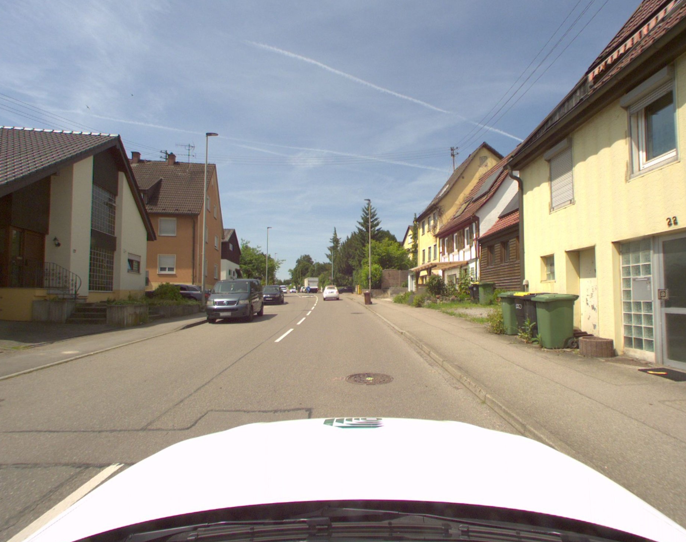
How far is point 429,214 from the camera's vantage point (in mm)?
29404

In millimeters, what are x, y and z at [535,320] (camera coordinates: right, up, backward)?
(4073, -1044, -7500)

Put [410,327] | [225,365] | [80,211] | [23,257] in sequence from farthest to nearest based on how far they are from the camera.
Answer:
1. [80,211]
2. [23,257]
3. [410,327]
4. [225,365]

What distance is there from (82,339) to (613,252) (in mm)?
12836

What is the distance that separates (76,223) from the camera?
48.3 feet

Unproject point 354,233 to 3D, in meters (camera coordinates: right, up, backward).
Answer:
(1.81, 5.57, -55.34)

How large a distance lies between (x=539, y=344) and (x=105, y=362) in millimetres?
9015

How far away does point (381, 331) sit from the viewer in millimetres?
11506

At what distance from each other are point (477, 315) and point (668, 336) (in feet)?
25.3

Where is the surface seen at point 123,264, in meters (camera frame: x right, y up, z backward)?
(-11.16, 0.30, -18.45)

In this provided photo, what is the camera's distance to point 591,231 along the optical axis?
269 inches

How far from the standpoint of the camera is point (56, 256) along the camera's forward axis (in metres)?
14.2

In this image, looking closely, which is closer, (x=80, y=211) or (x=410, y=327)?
(x=410, y=327)

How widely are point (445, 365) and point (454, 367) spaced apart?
14.4 inches

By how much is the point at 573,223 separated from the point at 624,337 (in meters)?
2.48

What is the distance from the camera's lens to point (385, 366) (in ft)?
21.7

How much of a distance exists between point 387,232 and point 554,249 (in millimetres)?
54154

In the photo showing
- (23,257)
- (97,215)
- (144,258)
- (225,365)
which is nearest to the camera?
(225,365)

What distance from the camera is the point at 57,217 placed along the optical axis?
1424 cm

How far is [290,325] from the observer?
1405cm

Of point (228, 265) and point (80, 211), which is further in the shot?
point (228, 265)

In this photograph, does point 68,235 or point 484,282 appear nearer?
point 68,235

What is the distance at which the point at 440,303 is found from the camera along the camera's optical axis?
18484mm
